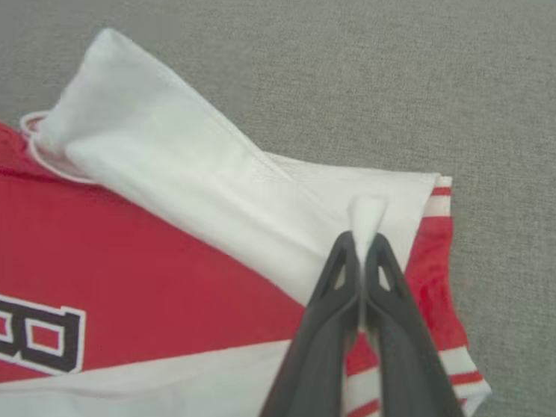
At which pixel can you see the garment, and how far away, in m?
(93,243), 0.174 m

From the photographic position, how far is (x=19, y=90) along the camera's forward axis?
9.31 inches

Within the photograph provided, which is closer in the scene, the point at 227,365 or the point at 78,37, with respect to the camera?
the point at 227,365

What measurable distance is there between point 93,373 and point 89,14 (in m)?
0.23

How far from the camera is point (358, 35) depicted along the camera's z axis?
0.22 meters

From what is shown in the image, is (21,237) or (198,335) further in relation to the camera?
(21,237)

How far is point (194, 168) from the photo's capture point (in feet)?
0.48

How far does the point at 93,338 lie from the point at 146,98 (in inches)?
3.70

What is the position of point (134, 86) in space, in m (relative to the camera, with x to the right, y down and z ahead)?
(-0.053, -0.046, 0.150)

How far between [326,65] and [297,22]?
47 mm

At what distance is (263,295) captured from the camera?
0.15m

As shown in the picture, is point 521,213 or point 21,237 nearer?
point 521,213

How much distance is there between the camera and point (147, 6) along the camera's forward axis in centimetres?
26.5

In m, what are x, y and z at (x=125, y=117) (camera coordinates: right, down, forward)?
(-0.056, -0.034, 0.151)

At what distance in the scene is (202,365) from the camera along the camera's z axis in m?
0.14

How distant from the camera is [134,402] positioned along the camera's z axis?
0.14 metres

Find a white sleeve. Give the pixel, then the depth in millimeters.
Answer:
[168, 160], 148 millimeters

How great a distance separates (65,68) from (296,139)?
15.2 cm

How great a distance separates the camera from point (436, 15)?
22.1 centimetres
